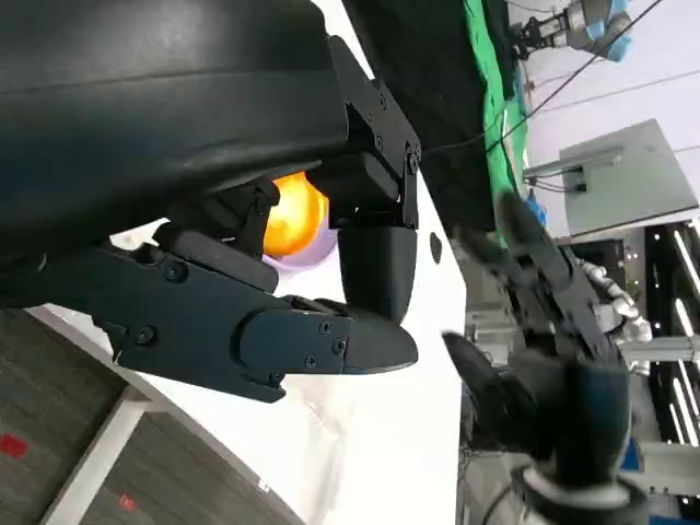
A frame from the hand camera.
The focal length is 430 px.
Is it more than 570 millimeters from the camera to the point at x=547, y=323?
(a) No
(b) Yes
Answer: (a)
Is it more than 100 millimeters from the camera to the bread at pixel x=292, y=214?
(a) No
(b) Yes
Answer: (b)
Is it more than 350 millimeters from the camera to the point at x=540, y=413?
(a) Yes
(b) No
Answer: (b)
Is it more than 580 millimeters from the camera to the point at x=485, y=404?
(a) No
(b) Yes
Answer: (a)
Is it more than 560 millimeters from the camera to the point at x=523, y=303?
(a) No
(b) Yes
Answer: (a)
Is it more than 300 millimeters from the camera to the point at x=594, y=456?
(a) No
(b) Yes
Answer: (a)
